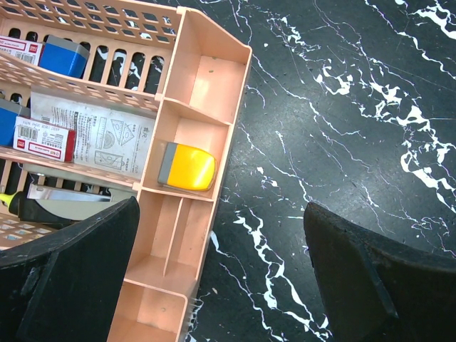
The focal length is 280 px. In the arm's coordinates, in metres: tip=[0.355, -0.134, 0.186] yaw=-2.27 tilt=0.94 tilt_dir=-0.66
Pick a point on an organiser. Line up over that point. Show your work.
Organiser: at (186, 89)
Where the gripper would land: (229, 199)
Gap right in the picture ≈ -0.046 m
Gap up in the picture ≈ 0.118 m
Picture right, in the arm's axes = (cos(yaw), sin(yaw)) = (cos(-2.27), sin(-2.27)) = (-0.644, -0.765)
Picture up, in the arm's axes = (-sin(yaw), cos(yaw)) = (0.765, -0.644)
Move = gap right * picture right + gap up * picture up = -0.046 * (-0.644, -0.765) + 0.118 * (0.765, -0.644) = (0.120, -0.041) m
Goal = tip + move = (0.355, -0.134) + (0.120, -0.041) = (0.475, -0.175) m
Length of the move = sqrt(0.120^2 + (-0.041)^2) = 0.127 m
Lined up before the move (within 0.02 m)? 0.127 >= 0.02, so no
